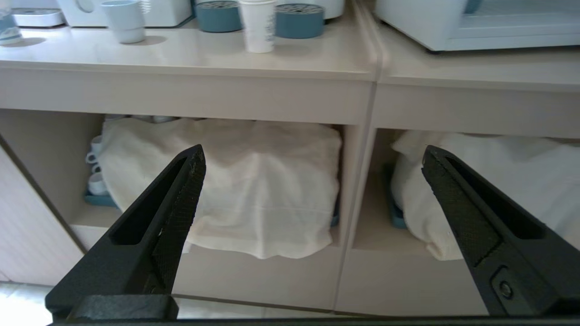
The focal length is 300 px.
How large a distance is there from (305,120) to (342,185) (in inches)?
11.07

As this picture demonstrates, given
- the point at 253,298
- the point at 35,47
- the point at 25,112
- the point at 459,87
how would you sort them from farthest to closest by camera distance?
the point at 253,298 > the point at 25,112 > the point at 35,47 > the point at 459,87

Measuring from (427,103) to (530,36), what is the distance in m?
0.245

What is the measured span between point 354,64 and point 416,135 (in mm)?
309

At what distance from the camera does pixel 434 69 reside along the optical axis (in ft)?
1.659

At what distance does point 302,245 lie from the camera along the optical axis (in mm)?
806

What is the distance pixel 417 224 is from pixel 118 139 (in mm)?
886

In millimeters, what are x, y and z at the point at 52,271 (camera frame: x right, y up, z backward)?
(-849, -389, -1039)

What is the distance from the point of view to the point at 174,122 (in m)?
0.903

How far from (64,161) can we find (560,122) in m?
1.168

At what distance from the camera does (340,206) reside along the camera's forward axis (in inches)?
31.50

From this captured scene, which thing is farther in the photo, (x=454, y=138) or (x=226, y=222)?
(x=226, y=222)

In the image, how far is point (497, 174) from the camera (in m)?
0.702

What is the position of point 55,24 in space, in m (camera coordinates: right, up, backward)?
(-0.588, 0.346, -0.736)

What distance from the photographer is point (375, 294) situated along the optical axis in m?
0.927

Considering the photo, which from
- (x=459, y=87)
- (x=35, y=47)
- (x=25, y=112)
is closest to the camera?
(x=459, y=87)

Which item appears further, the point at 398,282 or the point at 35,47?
the point at 398,282

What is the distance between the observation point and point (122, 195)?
2.774ft

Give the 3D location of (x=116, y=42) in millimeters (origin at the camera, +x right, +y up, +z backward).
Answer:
(-377, 260, -634)

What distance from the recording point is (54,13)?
730mm

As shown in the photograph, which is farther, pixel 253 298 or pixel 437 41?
pixel 253 298

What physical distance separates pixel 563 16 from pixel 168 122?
0.984m

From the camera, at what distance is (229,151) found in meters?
0.808
